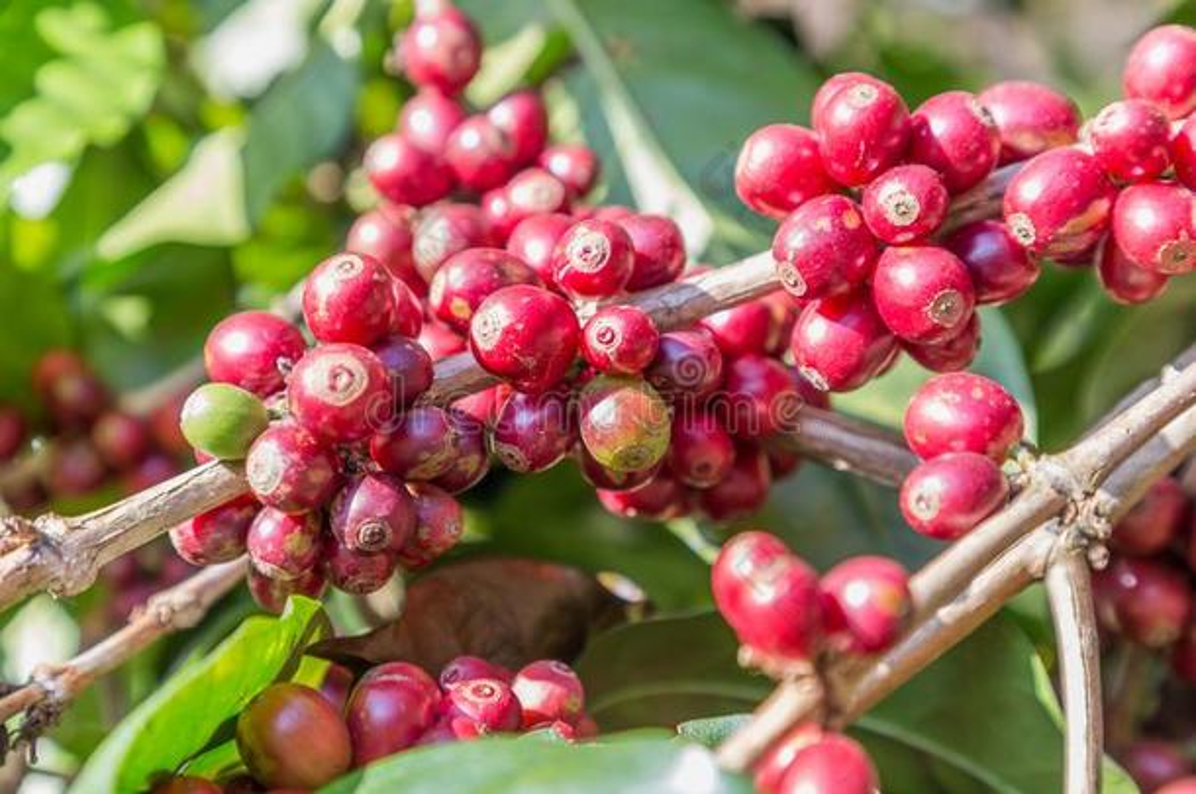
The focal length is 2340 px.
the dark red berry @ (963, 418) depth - 292 mm.
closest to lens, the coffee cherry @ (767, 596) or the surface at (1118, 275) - The coffee cherry @ (767, 596).
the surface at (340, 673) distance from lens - 319 mm.
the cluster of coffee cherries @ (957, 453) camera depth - 288 mm.
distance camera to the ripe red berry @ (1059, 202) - 294 mm.
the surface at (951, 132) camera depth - 299 mm.
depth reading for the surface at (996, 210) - 306 mm.
